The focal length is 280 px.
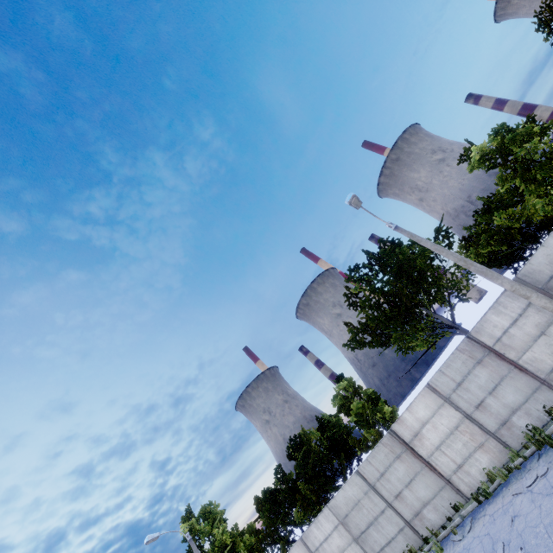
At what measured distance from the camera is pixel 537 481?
882 cm

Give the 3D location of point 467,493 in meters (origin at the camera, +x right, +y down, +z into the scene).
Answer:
(8.02, 9.15, 11.64)

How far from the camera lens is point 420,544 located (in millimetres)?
12438

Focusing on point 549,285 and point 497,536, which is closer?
point 497,536

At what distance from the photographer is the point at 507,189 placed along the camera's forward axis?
46.4 ft

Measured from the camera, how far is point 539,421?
34.7 ft

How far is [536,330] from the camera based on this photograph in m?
10.8

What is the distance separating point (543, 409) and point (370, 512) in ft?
30.0

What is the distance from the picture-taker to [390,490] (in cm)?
1315

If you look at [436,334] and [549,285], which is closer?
[549,285]

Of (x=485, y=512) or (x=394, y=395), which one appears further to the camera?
(x=394, y=395)

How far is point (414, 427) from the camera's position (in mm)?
12852

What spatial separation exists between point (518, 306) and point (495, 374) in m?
2.94

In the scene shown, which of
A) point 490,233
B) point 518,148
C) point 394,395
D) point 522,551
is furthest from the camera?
point 394,395

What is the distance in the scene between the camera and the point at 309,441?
20438mm

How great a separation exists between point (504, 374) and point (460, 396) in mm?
1890

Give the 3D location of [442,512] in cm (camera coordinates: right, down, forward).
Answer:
(725, 1030, 1205)

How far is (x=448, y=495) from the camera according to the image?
1196 centimetres

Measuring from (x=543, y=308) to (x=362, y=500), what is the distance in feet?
39.4

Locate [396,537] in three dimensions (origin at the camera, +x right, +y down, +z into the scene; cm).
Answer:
(561, 1221, 1296)

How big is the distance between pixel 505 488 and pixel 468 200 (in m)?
82.8

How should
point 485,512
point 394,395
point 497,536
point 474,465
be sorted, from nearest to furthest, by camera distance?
point 497,536, point 485,512, point 474,465, point 394,395

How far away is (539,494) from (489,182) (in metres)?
83.6
